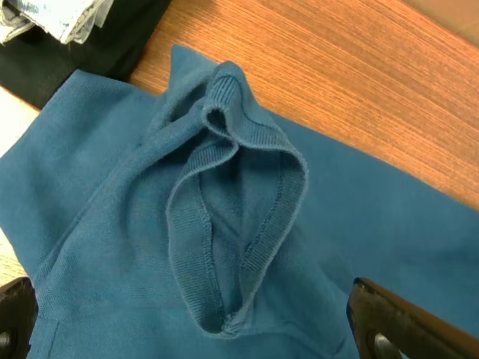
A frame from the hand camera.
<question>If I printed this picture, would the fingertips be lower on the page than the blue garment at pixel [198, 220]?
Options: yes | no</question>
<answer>yes</answer>
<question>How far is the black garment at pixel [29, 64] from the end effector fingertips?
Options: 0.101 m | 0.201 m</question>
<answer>0.201 m</answer>
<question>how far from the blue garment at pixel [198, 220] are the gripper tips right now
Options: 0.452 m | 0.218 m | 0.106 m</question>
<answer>0.106 m</answer>
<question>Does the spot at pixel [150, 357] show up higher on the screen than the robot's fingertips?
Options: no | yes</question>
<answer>no</answer>
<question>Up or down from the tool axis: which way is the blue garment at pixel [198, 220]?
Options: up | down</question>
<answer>down</answer>
